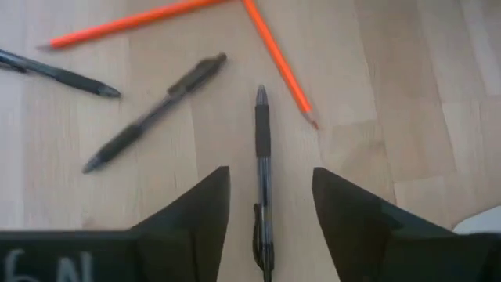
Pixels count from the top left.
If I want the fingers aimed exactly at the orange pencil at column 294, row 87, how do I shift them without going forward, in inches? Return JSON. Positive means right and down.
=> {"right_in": 0.9, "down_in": -1.0}
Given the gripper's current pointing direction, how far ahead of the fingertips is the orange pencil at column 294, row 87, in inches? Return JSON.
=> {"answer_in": 3.9}
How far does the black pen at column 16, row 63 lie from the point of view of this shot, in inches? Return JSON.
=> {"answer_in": 8.4}
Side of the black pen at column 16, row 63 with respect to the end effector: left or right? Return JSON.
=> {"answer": "left"}
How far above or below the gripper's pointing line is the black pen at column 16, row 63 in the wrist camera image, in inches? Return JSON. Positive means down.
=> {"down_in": -1.6}
